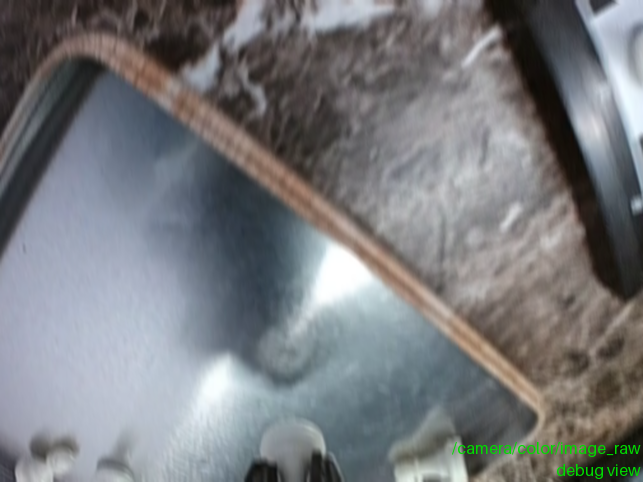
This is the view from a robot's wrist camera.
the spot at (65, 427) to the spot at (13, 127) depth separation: 51 millimetres.
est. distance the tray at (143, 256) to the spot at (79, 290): 22 millimetres.
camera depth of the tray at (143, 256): 100 millimetres.
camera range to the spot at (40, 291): 100 millimetres.
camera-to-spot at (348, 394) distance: 122 millimetres.
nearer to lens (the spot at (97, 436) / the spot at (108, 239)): The spot at (108, 239).
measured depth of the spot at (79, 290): 101 millimetres.
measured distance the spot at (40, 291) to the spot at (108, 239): 28 millimetres.
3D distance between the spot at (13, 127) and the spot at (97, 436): 103 millimetres.
